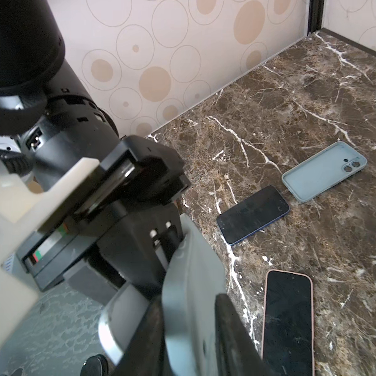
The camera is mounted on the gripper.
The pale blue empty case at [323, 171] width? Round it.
8 centimeters
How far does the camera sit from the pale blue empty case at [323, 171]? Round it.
44 centimeters
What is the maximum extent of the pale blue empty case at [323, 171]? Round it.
16 centimeters
